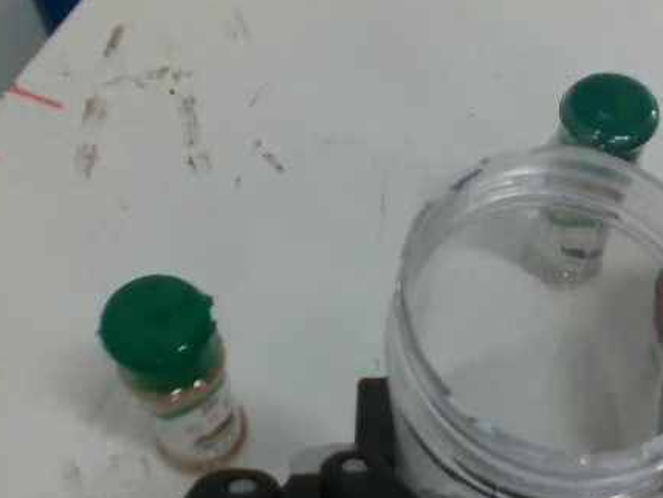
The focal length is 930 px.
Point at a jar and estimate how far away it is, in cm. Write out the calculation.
Position in the image: (160, 334)
Edges: (126, 386), (225, 359)
Span in the image = √((225 − 126)² + (386 − 359)²) = 103 px
Actual span ≈ 3.4 cm
Depth = focal length × actual span ÷ span in the image = 930 × 3.4 ÷ 103 = 30.7 cm
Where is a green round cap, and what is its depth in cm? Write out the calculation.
Position in the image: (608, 112)
Edges: (563, 99), (657, 125)
Span in the image = √((657 − 563)² + (125 − 99)²) = 98 px
Actual span ≈ 3.6 cm
Depth = focal length × actual span ÷ span in the image = 930 × 3.6 ÷ 98 = 34.2 cm
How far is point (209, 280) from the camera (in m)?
0.437
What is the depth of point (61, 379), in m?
0.412
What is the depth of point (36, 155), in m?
0.473
